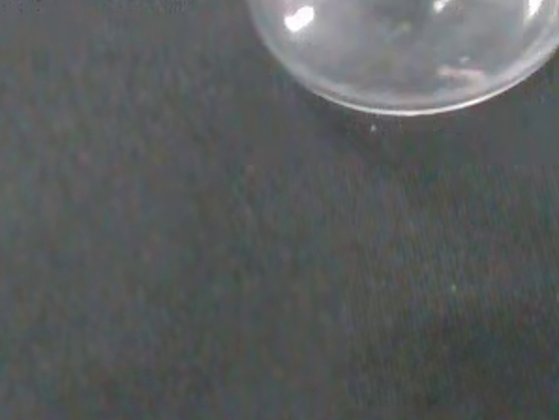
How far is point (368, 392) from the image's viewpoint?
160 millimetres

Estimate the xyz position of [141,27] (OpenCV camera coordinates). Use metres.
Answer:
(-0.024, -0.032, 0.198)

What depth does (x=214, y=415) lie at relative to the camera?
0.160 meters

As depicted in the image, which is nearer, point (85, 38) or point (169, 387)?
point (169, 387)

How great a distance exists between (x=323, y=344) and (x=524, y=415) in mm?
29

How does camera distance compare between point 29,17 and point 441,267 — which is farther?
point 29,17

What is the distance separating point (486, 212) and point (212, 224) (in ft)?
0.136

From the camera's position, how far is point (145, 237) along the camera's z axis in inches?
6.95

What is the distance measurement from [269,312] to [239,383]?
0.012m

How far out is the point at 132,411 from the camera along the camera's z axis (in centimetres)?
16.2

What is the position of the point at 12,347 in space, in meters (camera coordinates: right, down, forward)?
(-0.040, 0.021, 0.169)

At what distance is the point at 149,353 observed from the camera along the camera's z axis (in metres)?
0.166

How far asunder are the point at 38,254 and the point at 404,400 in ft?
0.200

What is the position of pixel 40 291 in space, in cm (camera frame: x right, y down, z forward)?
(-3.7, 1.2, 17.3)

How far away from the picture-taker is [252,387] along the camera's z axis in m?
0.162

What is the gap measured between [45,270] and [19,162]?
22 mm

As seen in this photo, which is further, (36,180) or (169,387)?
(36,180)

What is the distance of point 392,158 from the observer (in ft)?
0.588

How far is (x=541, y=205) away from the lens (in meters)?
0.173

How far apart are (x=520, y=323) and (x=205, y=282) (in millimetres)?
46

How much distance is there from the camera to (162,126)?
18.7 centimetres
